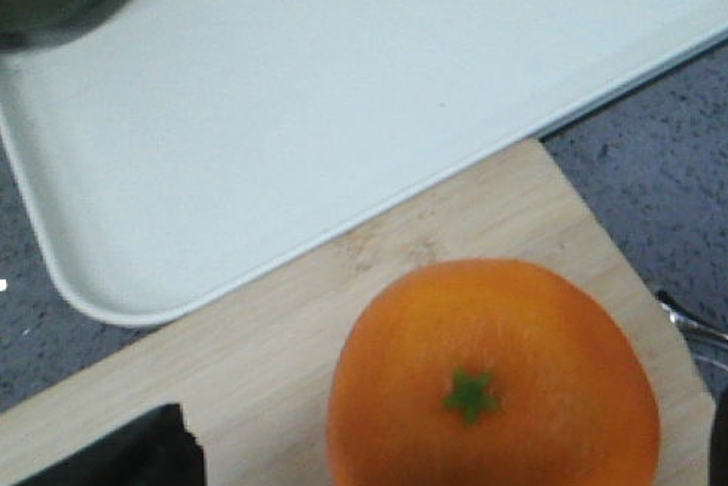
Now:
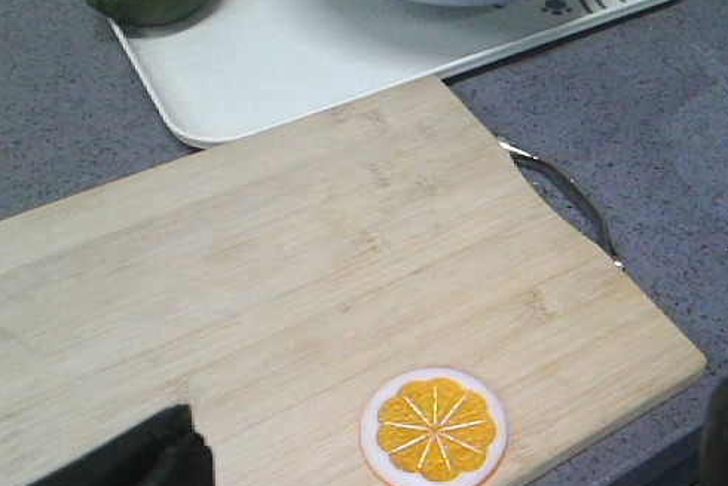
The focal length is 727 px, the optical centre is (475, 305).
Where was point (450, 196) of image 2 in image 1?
hidden
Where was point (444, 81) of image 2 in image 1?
[550, 127]
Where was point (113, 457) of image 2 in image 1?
on the gripper
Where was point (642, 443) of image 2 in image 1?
out of view
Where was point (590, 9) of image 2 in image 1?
out of view
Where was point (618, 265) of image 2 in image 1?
out of view
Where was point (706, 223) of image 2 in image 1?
out of view
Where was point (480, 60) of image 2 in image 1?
[618, 93]
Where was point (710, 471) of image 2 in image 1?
on the gripper
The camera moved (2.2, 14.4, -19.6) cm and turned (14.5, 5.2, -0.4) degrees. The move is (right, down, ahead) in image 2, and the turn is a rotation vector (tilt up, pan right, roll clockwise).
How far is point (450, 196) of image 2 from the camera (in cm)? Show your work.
Same point in image 1: hidden, so can't triangulate
Depth ≈ 37.1 cm
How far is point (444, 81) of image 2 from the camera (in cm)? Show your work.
Same point in image 1: (550, 127)
Lens distortion: small
Corrected for the turn = (550, 127) rotated by (-14.5, -5.2, 0.4) degrees = (483, 315)
Disparity in y = 315 - 81 = 234 px
Pixels from centre = 315 - 305 = 10 px
Depth = (focal length * move down - pixels from centre * move ahead) / disparity = (727 * 14.4 - 10 * (-19.6)) / 234 = (10468.8 - (-196)) / 234 = 10664.8 / 234 = 45.6 cm
